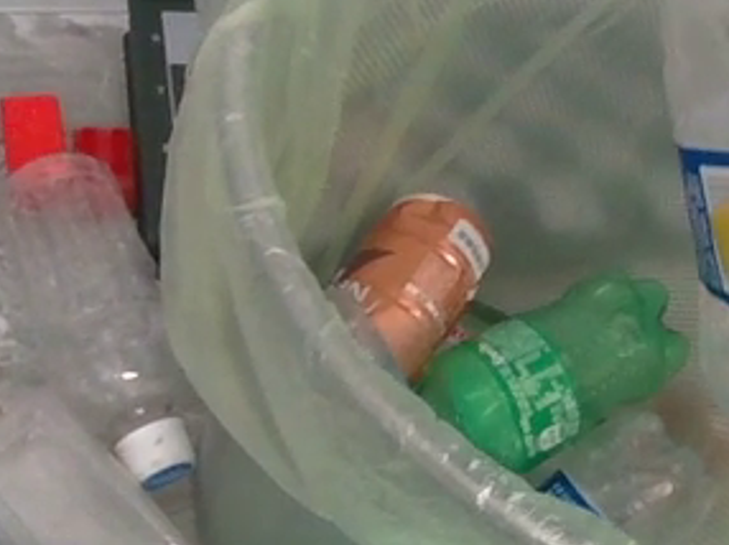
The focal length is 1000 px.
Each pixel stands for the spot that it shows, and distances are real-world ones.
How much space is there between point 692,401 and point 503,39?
0.19m

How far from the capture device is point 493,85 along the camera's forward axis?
0.42m

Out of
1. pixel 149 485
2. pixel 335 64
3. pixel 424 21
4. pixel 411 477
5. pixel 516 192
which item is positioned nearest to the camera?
pixel 411 477

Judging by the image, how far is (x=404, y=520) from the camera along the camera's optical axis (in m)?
0.23

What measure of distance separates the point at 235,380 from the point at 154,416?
0.20m

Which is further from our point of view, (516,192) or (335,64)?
(516,192)

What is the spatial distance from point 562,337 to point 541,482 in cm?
6.5

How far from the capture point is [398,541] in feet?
0.78

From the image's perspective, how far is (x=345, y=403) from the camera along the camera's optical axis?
0.691 feet

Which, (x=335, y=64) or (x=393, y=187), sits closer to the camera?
(x=335, y=64)

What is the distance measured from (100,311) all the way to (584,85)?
24.2 centimetres

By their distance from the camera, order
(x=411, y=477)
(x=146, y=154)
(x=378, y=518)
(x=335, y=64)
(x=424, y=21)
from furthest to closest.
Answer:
1. (x=146, y=154)
2. (x=424, y=21)
3. (x=335, y=64)
4. (x=378, y=518)
5. (x=411, y=477)

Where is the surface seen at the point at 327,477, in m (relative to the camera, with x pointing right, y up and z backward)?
(-0.008, -0.048, -0.244)

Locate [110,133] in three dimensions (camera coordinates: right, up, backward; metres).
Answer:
(-0.137, 0.076, -0.545)

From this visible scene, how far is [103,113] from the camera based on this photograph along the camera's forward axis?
58.3cm

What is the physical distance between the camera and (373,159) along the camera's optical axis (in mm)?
441

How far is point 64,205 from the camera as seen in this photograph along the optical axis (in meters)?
0.49

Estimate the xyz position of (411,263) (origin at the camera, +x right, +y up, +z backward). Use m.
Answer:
(0.021, 0.004, -0.439)

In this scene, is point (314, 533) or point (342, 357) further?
point (314, 533)

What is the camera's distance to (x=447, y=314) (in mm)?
444

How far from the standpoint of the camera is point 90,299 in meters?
0.48

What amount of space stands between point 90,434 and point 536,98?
0.23 metres

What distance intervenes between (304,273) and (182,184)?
5.6cm
